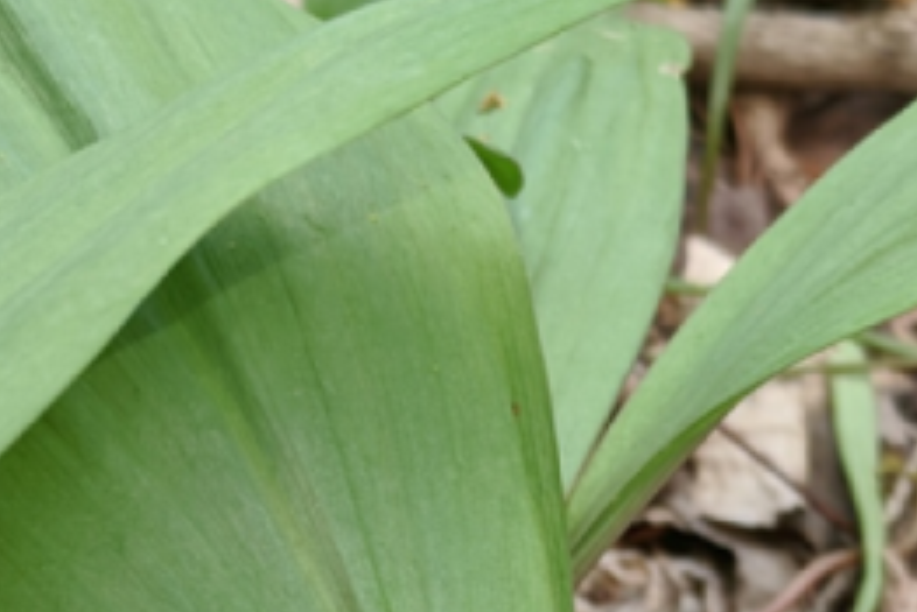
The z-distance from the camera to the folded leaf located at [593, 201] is 309 mm.
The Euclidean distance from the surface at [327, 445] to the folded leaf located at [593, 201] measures 95 mm.
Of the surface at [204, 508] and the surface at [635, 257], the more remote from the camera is the surface at [635, 257].
